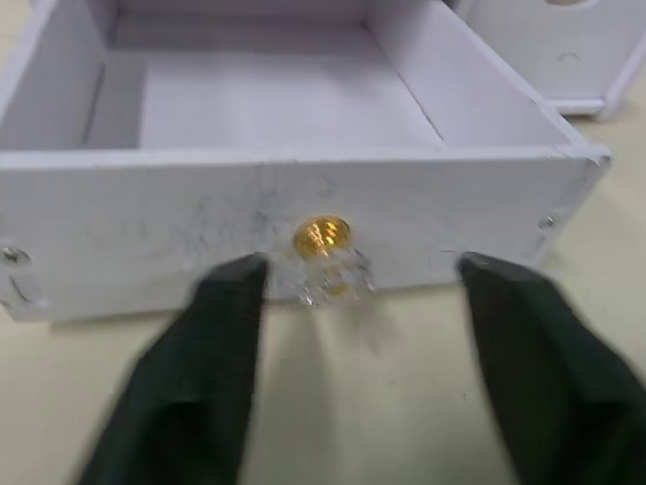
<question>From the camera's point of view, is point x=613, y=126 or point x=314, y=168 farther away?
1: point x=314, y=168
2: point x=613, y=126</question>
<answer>2</answer>
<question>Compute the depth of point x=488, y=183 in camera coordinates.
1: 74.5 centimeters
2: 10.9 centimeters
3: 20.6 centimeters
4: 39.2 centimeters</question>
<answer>2</answer>
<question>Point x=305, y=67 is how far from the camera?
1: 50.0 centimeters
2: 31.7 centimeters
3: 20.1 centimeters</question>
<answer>3</answer>
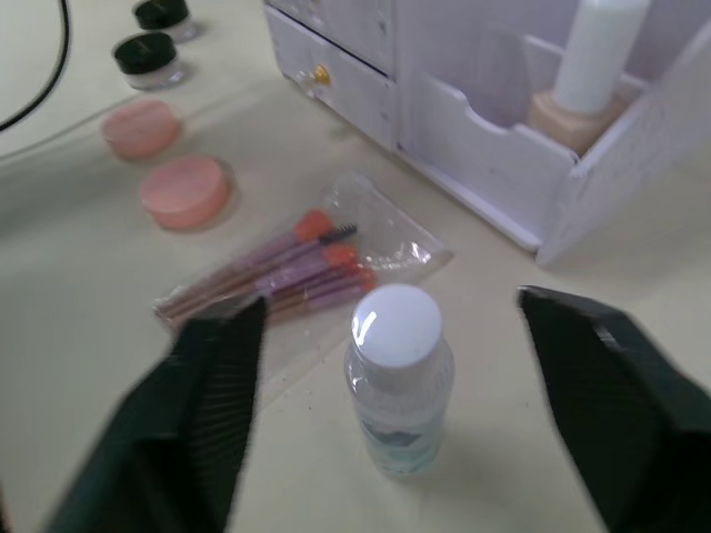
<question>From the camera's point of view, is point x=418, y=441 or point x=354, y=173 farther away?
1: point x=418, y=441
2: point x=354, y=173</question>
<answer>2</answer>
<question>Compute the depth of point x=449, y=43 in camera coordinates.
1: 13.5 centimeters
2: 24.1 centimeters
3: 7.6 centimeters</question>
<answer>2</answer>
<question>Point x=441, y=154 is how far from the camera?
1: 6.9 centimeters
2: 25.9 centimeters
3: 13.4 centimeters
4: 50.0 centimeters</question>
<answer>2</answer>
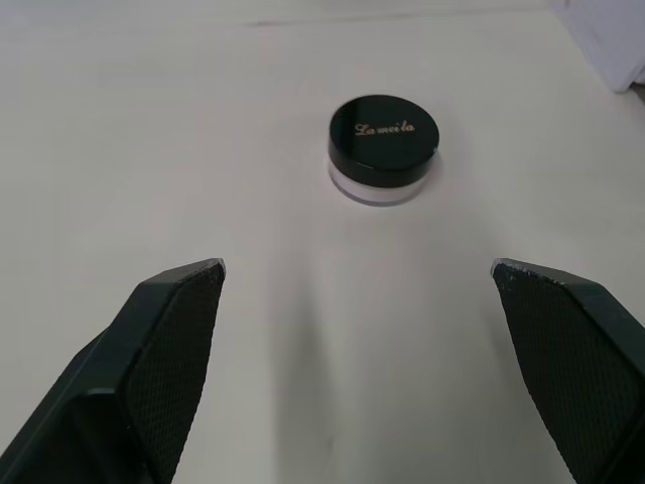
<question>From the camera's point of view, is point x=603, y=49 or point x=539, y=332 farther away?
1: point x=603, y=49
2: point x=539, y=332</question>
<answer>1</answer>
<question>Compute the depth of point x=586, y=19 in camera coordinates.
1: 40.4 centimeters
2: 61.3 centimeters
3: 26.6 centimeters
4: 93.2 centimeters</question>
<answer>3</answer>
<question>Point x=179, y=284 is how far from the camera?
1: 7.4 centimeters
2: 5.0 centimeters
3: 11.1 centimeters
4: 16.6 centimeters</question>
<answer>1</answer>
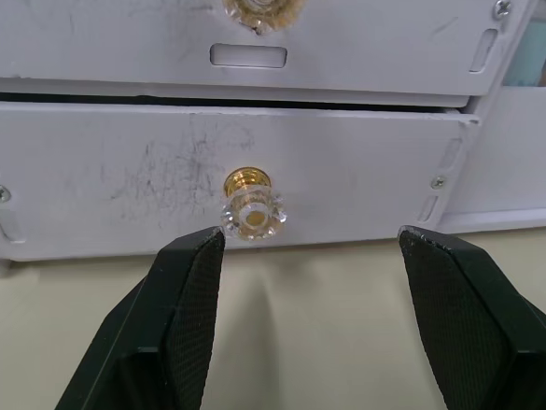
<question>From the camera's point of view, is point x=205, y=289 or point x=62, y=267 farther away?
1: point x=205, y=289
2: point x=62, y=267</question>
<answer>2</answer>
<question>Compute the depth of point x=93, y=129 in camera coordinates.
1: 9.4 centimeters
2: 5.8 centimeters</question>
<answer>1</answer>
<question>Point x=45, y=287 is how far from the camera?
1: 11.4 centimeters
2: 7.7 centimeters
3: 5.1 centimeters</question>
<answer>1</answer>
